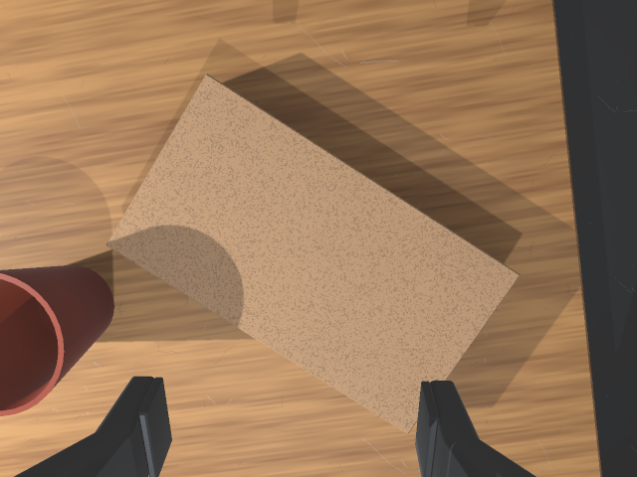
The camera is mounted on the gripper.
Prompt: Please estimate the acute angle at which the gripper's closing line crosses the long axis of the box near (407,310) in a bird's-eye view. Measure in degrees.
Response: 32

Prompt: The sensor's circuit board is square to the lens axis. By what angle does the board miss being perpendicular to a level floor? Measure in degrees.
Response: 83

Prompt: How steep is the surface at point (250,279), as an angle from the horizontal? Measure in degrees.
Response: 0

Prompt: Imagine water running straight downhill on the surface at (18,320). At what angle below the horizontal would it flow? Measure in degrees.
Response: 82

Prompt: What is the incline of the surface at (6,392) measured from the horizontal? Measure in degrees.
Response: 82

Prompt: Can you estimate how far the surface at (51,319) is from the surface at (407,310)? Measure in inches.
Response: 8

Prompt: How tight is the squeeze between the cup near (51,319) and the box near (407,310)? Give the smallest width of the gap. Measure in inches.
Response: 1

